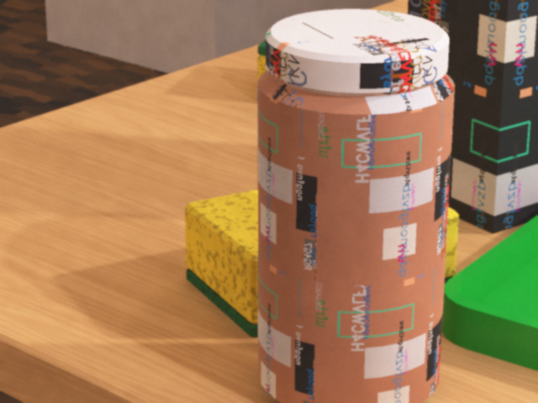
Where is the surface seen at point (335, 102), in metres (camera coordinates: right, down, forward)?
(0.024, -0.035, 0.511)

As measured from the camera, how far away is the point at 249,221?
0.65 m

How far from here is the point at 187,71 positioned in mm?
993

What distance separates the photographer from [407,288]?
54.0cm

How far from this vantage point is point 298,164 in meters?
0.52

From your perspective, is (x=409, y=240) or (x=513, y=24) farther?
(x=513, y=24)

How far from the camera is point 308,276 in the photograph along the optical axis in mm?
538

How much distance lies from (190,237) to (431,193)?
16.8 cm

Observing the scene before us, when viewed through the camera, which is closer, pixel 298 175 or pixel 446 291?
pixel 298 175

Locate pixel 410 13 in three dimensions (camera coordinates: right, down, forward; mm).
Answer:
(73, -97, 747)

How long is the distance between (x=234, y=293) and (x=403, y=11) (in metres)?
0.56

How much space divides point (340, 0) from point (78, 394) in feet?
11.49

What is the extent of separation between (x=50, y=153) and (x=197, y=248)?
210mm

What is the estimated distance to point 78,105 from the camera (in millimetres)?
925

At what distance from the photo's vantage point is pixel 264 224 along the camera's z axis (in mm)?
550

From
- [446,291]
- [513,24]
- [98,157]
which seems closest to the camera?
[446,291]

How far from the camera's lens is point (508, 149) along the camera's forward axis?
2.364ft

